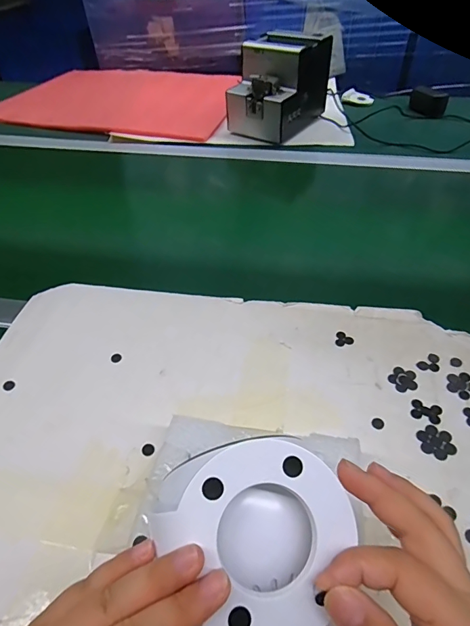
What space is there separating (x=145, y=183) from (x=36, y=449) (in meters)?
1.000

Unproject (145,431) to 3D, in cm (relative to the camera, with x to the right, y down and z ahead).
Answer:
(-7.8, 10.4, 34.3)

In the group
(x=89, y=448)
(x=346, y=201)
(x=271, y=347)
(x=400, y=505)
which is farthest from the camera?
(x=346, y=201)

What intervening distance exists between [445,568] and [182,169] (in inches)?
47.23

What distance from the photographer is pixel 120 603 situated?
162mm

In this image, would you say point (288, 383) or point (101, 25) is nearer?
point (288, 383)

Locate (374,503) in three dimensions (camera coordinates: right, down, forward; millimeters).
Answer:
(67, 91, 188)

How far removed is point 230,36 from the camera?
989mm

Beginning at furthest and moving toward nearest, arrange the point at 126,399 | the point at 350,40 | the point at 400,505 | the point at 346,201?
the point at 346,201 > the point at 350,40 > the point at 126,399 > the point at 400,505

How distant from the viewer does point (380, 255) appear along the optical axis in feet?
4.514

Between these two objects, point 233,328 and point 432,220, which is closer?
point 233,328

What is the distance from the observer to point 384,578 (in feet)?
0.544

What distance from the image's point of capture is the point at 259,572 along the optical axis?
0.634 feet

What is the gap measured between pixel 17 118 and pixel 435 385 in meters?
1.014

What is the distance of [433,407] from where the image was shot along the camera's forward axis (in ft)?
1.157

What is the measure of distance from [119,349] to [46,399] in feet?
0.266

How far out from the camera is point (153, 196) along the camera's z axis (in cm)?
122.1

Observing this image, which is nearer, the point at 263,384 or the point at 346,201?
the point at 263,384

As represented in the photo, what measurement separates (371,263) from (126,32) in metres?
1.016

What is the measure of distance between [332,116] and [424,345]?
2.085ft

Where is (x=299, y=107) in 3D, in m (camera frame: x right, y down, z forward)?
(0.123, -0.392, 0.749)

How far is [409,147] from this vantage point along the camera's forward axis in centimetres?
73.8

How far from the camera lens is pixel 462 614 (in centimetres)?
15.9
